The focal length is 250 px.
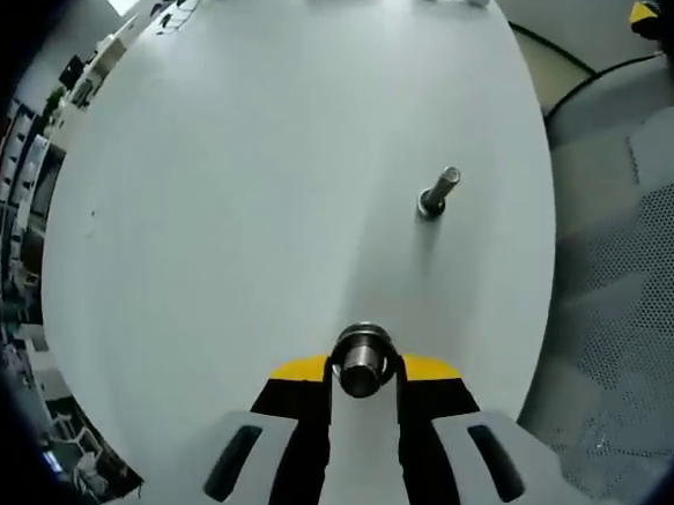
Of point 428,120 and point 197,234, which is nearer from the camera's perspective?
point 428,120

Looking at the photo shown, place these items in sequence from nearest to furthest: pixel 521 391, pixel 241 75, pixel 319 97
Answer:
1. pixel 521 391
2. pixel 319 97
3. pixel 241 75

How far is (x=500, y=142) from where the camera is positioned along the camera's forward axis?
0.16 meters

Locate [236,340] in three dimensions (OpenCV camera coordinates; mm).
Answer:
(-83, 71, 179)

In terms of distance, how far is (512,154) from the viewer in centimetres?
16.1

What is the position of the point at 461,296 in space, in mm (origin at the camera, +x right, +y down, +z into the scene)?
(89, 32, 157)

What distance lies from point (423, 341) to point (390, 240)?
0.08 metres

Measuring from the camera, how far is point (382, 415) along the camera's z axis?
15.5 cm

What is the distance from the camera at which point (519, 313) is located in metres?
0.15

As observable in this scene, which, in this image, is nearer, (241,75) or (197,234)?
(197,234)

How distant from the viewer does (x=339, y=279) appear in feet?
0.56

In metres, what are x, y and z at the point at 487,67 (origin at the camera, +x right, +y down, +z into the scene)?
(0.160, -0.206, 0.173)

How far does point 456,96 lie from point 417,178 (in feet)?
0.34

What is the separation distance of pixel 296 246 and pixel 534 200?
0.20 metres

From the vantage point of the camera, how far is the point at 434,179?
16.9cm

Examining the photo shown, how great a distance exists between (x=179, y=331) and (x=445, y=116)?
0.31 m

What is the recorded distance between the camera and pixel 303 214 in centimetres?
18.2

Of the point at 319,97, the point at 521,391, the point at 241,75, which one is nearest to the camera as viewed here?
the point at 521,391

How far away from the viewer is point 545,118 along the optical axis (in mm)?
157

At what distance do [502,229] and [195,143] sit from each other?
0.987 ft

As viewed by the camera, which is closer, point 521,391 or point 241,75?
point 521,391

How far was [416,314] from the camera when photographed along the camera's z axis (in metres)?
0.16

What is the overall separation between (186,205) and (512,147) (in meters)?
0.31
